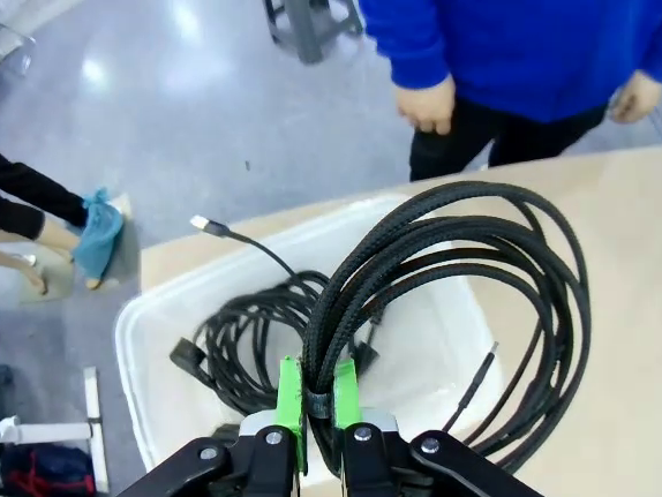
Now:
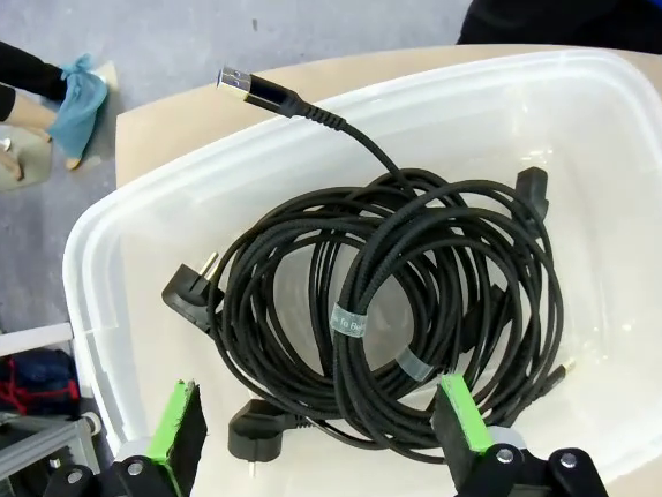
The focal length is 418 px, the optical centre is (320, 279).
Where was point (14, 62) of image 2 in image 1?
[43, 189]
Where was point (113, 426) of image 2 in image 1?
[137, 418]
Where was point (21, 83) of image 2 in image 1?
[49, 208]
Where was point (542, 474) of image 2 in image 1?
on the gripper
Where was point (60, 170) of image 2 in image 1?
[81, 288]
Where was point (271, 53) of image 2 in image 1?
[262, 190]
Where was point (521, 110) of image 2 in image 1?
hidden
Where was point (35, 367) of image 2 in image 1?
[54, 460]
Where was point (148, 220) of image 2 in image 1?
[162, 309]
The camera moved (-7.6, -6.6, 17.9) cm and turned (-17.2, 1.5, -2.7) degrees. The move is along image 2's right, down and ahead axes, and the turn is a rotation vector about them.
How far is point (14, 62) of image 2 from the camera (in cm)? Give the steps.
Match in image 1: (43, 189)
Lens distortion: too large to triangulate
Depth ≈ 91.7 cm
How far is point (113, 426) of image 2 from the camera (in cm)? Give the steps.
Match in image 1: (137, 418)
Lens distortion: too large to triangulate
Depth ≈ 19.9 cm
